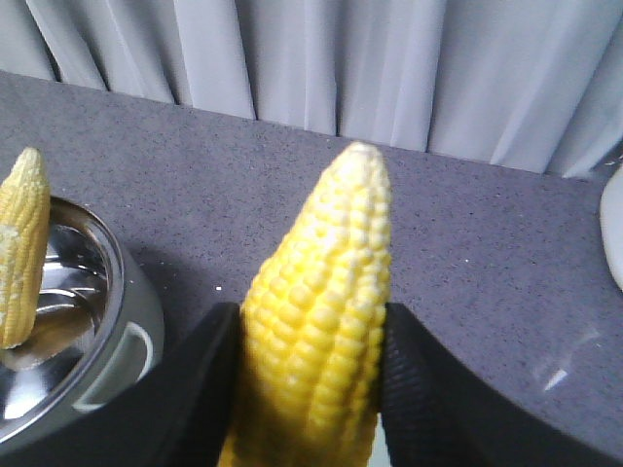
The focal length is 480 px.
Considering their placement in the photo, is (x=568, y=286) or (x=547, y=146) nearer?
(x=568, y=286)

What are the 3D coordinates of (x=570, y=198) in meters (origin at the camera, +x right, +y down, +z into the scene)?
(0.320, -0.025, 0.598)

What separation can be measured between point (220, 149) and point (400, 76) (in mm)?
263

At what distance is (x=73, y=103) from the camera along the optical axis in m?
0.74

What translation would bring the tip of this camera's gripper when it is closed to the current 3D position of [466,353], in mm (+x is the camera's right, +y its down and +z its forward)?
(147, 99, 341)

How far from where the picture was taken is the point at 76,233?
1.473 ft

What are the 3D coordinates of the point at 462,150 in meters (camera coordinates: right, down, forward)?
(0.202, -0.093, 0.646)

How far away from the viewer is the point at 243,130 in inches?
27.37

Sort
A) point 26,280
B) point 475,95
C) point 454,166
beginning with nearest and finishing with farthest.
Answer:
1. point 26,280
2. point 475,95
3. point 454,166

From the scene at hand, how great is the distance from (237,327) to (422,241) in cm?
48.4

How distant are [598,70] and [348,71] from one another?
0.28m

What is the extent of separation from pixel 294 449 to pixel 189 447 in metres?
0.04

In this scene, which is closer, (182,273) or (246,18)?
(182,273)

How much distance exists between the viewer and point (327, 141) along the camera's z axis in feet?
2.22

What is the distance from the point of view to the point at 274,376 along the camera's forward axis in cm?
10.5

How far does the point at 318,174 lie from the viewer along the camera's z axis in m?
0.64

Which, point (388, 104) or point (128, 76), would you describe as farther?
point (128, 76)

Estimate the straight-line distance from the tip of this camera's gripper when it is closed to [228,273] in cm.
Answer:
44.0

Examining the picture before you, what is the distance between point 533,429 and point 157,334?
409 mm

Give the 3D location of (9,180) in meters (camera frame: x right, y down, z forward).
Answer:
(-0.262, -0.034, 0.416)

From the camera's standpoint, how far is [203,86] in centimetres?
68.4

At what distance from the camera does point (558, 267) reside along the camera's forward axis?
0.54 metres

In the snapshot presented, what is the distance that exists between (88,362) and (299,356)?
31.1 cm

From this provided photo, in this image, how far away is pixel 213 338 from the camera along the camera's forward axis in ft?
0.31

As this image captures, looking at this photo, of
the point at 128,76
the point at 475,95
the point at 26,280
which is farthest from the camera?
the point at 128,76

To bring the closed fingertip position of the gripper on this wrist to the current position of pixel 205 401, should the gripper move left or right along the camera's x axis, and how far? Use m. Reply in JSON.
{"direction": "left", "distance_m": 0.018}

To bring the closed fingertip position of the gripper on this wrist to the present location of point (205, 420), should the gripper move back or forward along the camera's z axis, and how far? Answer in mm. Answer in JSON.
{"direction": "back", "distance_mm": 39}
